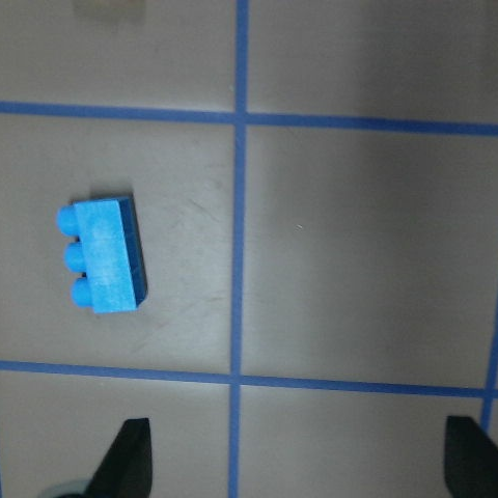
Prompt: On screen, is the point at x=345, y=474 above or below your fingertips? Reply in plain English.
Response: In the picture, the point at x=345, y=474 is below the fingertips.

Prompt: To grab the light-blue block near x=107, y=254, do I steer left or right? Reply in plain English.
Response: The light-blue block near x=107, y=254 lies to the gripper's left.

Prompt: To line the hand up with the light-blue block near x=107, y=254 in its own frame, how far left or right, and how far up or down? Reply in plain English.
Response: The alignment correction needed for the light-blue block near x=107, y=254 in the gripper's own frame is 14.6cm to the left and 2.6cm up.

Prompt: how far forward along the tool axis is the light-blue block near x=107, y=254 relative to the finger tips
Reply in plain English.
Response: The light-blue block near x=107, y=254 lies ahead of the gripper tips, along the gripper axis, by 24.9cm.

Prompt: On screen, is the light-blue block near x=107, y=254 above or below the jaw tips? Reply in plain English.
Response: The light-blue block near x=107, y=254 appears above the jaw tips in the picture.

